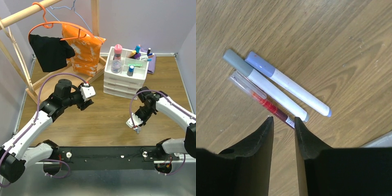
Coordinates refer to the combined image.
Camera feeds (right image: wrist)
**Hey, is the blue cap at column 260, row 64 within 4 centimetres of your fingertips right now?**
nope

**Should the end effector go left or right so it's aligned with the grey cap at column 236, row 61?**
Pretty sure it's left.

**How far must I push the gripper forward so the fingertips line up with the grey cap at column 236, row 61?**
Around 4.8 centimetres forward.

